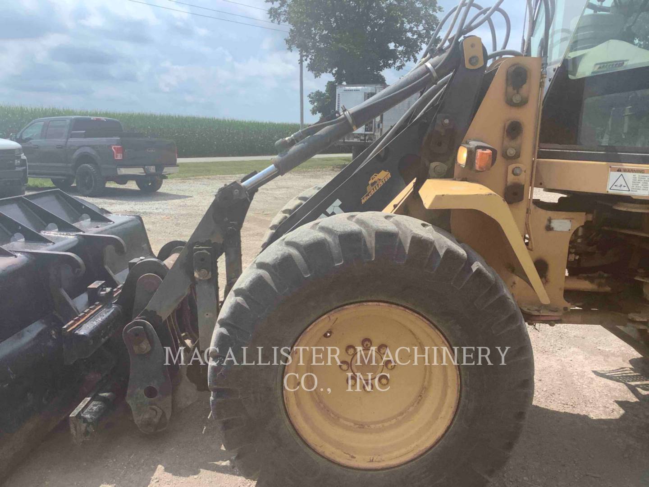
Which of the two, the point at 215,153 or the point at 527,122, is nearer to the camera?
the point at 527,122

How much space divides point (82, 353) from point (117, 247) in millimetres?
904

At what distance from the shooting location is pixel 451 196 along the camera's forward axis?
2.17m

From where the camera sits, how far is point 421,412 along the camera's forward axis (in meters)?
2.26

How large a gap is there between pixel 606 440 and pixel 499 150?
6.23 feet

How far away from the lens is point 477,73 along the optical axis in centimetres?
249

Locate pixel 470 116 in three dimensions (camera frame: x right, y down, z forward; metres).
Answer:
(0.78, -0.67, 2.55)

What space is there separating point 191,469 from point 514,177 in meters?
2.29

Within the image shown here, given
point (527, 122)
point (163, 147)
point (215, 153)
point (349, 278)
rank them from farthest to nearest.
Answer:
point (215, 153)
point (163, 147)
point (527, 122)
point (349, 278)

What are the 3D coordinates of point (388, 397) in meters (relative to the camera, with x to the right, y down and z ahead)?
(0.31, 0.74, 2.30)

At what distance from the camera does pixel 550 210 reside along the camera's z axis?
2719 millimetres

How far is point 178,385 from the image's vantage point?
3.02 metres

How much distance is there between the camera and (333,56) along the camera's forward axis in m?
29.0

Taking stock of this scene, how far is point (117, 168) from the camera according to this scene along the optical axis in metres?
12.3

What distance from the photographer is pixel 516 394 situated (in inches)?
83.7

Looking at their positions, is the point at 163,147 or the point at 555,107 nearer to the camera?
the point at 555,107

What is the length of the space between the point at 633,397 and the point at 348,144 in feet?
41.5

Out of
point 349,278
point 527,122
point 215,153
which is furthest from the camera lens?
point 215,153

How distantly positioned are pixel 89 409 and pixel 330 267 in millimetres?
1584

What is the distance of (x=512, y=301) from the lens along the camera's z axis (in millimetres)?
2100

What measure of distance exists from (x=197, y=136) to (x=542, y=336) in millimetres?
31096

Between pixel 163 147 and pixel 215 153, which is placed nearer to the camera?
pixel 163 147

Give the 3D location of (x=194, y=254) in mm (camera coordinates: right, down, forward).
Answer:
(-719, 63, 2639)
